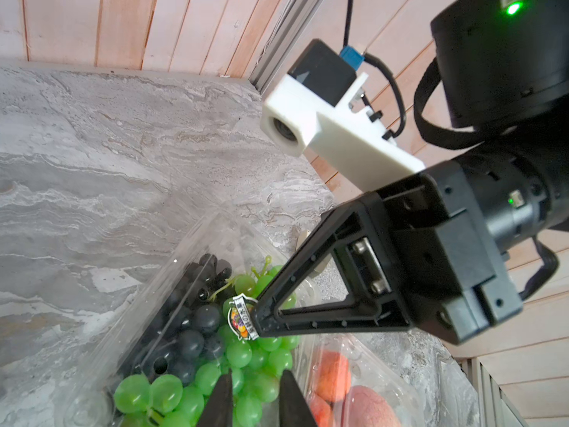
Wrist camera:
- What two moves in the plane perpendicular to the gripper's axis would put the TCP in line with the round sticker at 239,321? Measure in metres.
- 0.009 m left, 0.020 m down
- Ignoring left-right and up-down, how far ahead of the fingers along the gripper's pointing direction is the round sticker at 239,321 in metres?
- 0.049 m
